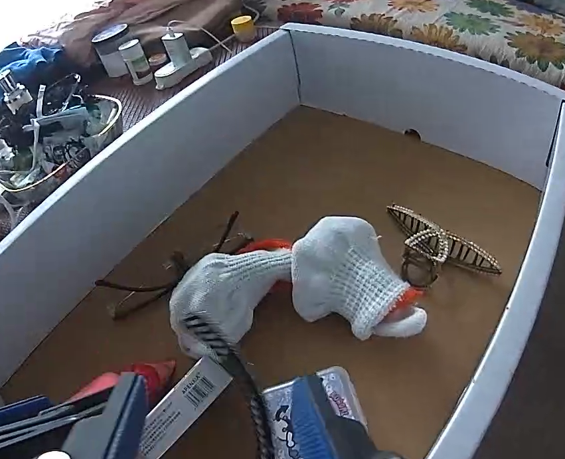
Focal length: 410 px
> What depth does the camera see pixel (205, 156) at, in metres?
It's 0.390 metres away.
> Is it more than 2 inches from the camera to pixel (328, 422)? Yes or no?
Yes.
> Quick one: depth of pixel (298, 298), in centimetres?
It's roughly 26.5 centimetres from the lens.
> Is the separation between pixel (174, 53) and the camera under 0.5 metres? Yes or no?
No.
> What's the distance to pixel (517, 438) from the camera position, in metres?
Looks like 0.207 metres.
